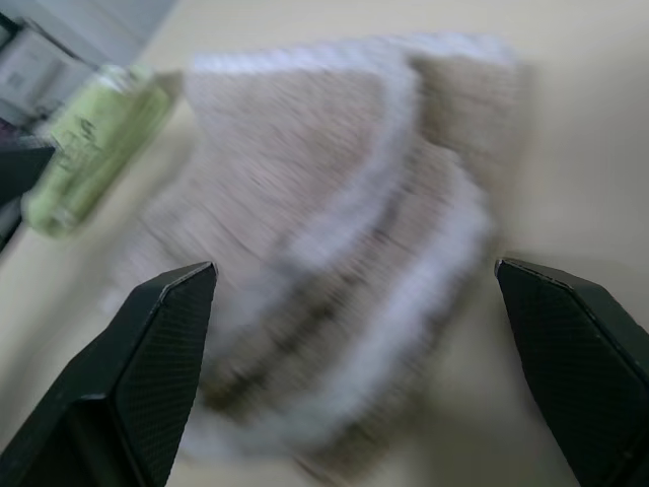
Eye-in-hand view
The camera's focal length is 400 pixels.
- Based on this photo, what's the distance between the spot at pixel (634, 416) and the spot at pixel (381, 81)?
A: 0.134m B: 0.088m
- B
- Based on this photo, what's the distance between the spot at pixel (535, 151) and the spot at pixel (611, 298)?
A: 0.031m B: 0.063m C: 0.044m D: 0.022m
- C
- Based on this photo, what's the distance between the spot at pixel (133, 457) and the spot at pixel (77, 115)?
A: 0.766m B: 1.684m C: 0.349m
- C
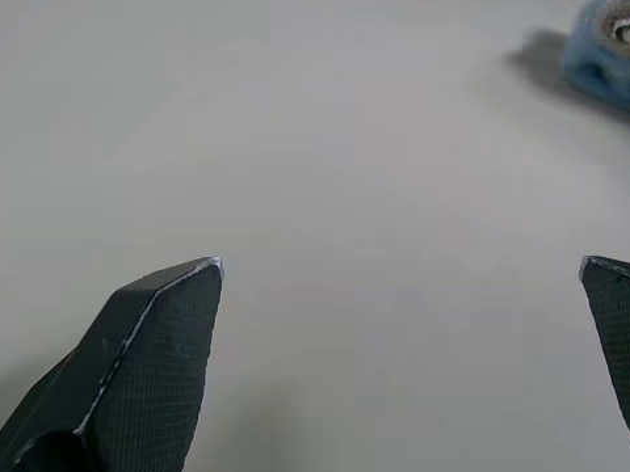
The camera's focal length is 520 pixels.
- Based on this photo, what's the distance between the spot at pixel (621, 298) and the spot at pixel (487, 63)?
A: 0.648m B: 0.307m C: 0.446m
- B
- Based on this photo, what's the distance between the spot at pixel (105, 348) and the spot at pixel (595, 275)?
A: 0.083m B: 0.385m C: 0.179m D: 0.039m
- A
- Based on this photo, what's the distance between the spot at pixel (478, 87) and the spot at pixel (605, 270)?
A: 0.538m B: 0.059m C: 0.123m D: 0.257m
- D
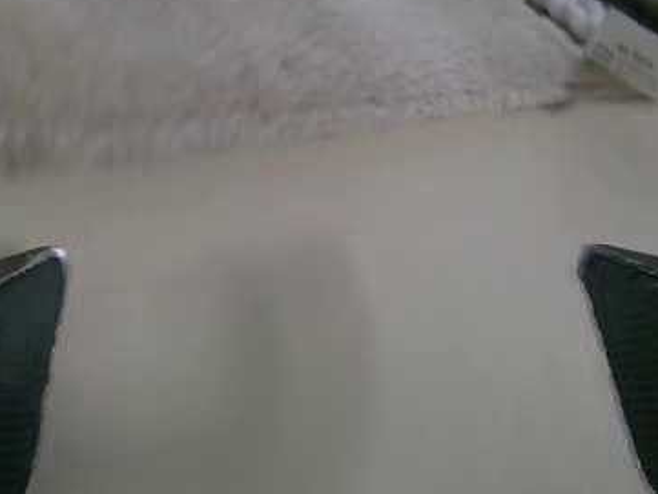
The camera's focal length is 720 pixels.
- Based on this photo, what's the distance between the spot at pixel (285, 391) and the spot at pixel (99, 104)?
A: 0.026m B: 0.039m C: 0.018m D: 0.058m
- D
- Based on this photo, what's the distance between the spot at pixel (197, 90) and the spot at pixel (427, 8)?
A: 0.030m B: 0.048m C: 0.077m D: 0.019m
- C
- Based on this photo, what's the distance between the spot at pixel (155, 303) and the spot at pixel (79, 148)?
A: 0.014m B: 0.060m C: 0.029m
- C
